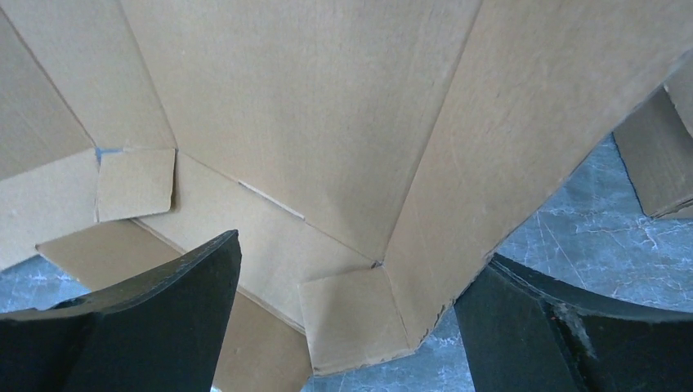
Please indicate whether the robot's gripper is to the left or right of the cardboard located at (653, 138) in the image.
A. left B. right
A. left
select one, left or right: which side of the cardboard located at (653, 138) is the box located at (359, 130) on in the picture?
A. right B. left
B. left
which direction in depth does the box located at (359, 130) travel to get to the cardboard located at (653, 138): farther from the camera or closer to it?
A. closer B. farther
B. farther
